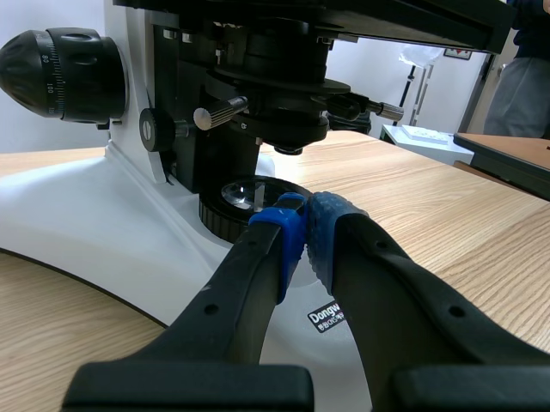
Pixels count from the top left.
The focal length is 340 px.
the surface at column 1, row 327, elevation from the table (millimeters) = 0
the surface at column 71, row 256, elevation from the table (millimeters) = 33
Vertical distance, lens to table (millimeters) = 162
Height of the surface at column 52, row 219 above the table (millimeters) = 48
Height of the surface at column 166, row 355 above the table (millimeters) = 110
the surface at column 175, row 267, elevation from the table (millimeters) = 56
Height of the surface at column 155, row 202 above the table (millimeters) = 67
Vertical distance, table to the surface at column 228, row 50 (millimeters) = 153
